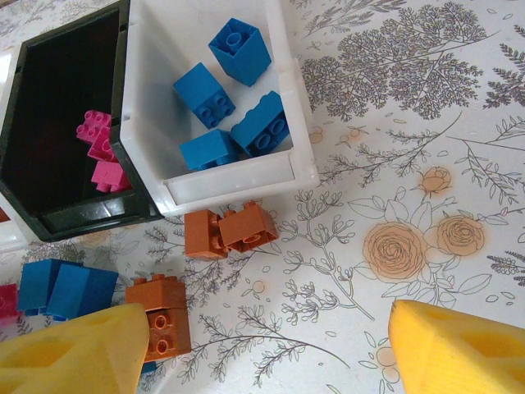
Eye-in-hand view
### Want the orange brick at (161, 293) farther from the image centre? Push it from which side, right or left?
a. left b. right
b

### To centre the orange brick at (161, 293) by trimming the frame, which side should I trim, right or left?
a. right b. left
a

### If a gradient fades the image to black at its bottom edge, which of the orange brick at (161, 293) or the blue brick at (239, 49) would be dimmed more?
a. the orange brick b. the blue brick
a

